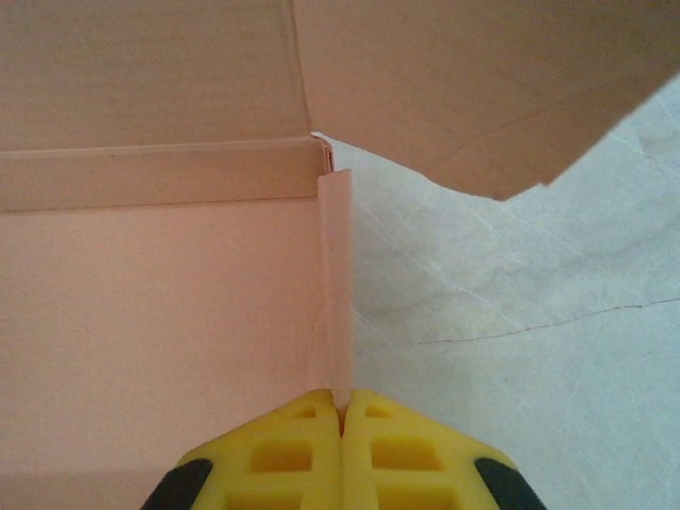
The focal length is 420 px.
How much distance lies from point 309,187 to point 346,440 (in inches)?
2.65

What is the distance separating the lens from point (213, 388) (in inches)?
4.93

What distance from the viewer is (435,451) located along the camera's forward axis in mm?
67

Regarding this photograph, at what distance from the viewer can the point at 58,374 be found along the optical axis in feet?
0.426

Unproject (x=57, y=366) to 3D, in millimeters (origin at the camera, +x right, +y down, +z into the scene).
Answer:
(-87, 34, 130)

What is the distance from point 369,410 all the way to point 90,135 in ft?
0.264

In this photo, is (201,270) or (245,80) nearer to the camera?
(245,80)

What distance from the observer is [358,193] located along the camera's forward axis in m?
0.122

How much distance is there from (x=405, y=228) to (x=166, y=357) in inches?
3.21

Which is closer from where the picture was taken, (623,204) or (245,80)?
(245,80)

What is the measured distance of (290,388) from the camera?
0.123 metres

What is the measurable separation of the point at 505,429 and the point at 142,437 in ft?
0.356

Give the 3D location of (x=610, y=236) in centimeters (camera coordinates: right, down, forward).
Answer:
(7.7, -0.6, 11.5)

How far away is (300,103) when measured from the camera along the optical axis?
0.075m

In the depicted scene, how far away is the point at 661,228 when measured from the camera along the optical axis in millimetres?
114

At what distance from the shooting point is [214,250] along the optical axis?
0.125 m
